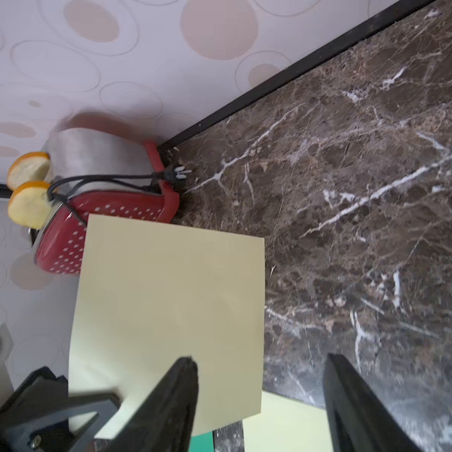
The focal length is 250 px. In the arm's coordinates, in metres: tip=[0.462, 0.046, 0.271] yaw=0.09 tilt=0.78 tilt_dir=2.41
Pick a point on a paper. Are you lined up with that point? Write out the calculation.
Paper: pixel (170, 300)
Spot straight below the gripper: (380, 283)
Error right in the picture: about -0.148 m
Error up in the picture: about -0.005 m
Picture right, in the arm's axes = (cos(yaw), sin(yaw)) = (cos(0.09), sin(0.09)) = (0.996, 0.090)
Picture up, in the arm's axes = (-sin(yaw), cos(yaw)) = (-0.090, 0.996)
Move = error right * picture right + error up * picture up = -0.148 * (0.996, 0.090) + (-0.005) * (-0.090, 0.996) = (-0.147, -0.018) m
New position = tip + move = (0.462, 0.046) + (-0.147, -0.018) = (0.315, 0.028) m
Length of the move = sqrt((-0.147)^2 + (-0.018)^2) = 0.148 m
Lined up (within 0.02 m)? 0.148 >= 0.02, so no
